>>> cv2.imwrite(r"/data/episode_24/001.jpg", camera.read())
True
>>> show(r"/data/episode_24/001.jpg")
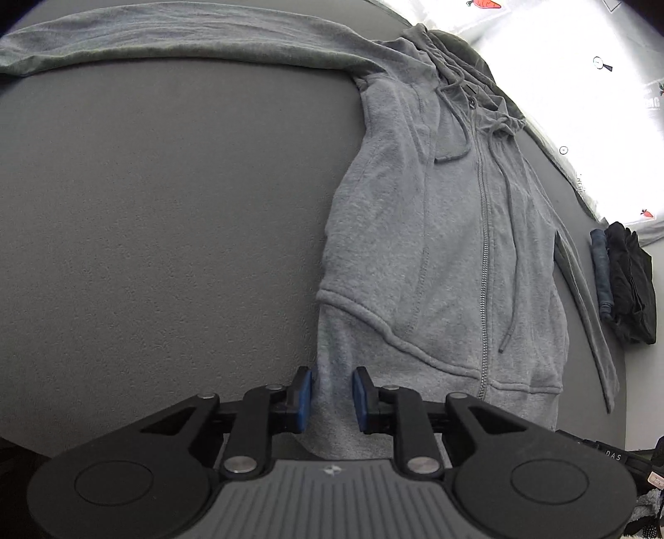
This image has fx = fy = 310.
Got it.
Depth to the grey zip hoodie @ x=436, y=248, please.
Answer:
22.4 cm
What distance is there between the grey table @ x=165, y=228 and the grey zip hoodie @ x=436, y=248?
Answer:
18.6 cm
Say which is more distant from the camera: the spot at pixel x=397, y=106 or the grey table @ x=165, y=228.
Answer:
the spot at pixel x=397, y=106
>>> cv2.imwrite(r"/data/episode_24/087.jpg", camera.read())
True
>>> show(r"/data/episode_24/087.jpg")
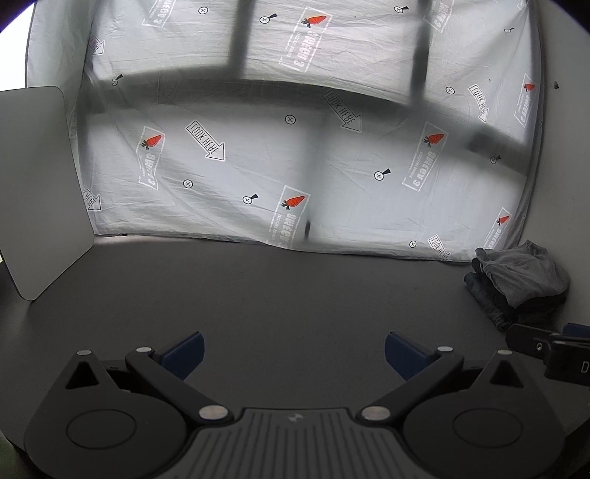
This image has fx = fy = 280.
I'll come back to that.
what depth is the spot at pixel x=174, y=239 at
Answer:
85.4 cm
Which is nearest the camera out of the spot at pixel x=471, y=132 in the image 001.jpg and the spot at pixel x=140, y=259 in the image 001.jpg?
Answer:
the spot at pixel x=140, y=259 in the image 001.jpg
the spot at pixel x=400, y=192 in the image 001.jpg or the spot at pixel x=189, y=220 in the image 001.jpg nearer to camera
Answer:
the spot at pixel x=189, y=220 in the image 001.jpg
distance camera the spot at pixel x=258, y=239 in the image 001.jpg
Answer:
17.7 cm
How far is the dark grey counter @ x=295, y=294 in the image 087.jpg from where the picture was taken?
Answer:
67.1 cm
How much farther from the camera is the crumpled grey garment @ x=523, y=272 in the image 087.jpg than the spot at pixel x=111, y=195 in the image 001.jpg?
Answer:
48.5 cm
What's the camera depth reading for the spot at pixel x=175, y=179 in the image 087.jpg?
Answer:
76.6 cm
